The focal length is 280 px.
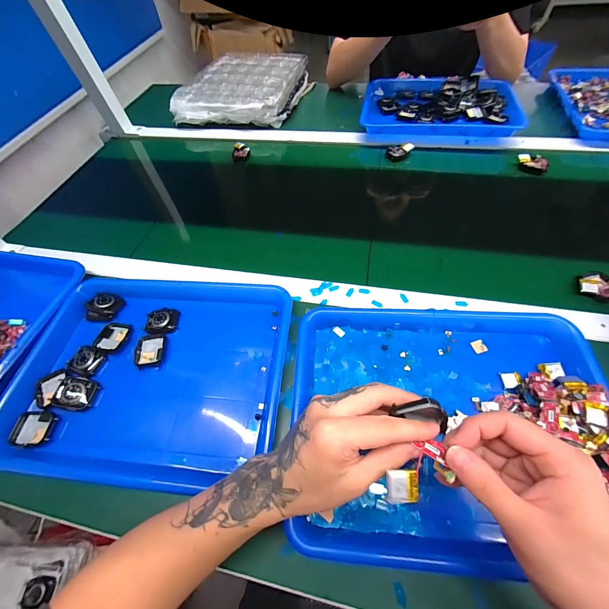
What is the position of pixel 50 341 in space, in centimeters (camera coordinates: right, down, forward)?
(-34.4, 5.0, 37.3)

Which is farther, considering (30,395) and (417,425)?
(30,395)

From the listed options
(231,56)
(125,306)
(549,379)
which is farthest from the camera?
(231,56)

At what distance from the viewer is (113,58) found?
4.021 feet

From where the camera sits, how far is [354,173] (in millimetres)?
1035

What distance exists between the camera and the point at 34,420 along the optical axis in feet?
1.090

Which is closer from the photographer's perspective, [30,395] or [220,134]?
[30,395]

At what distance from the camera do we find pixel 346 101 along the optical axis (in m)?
0.732

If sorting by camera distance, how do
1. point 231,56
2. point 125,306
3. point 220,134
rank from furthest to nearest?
point 231,56 > point 220,134 > point 125,306

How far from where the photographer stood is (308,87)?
0.769 metres

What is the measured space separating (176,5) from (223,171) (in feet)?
4.074

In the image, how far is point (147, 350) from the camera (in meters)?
0.370

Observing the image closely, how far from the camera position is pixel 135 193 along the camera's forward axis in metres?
0.821

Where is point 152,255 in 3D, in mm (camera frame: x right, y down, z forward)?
(-517, -167, 942)

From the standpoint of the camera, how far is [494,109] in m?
0.599

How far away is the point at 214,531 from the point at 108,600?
0.311ft

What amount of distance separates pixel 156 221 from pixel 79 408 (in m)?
0.737

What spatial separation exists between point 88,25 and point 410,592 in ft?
6.049

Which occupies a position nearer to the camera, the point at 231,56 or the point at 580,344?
the point at 580,344

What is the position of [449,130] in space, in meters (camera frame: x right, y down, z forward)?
(0.306, -0.365, 0.582)

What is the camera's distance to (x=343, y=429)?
0.185m

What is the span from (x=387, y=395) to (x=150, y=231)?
0.950 metres

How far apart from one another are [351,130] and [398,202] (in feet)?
1.412
